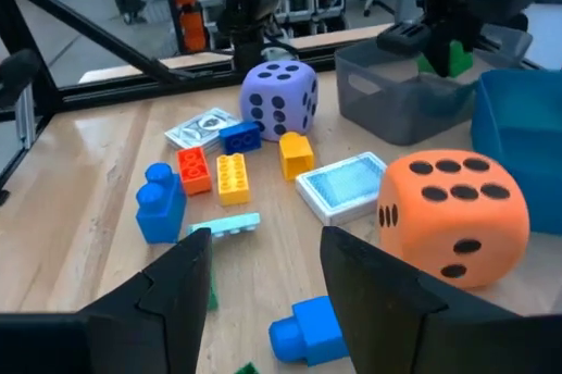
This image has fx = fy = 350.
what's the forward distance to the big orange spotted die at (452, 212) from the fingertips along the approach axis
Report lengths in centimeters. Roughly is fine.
11
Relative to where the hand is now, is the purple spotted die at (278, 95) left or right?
right
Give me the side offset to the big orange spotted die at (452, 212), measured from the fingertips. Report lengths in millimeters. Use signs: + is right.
134
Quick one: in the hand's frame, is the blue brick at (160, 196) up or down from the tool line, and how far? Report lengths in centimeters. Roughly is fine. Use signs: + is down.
7
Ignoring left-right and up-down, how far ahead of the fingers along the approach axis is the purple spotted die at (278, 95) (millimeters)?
324
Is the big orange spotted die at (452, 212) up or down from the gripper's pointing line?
down
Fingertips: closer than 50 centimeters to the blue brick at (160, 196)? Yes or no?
Yes.
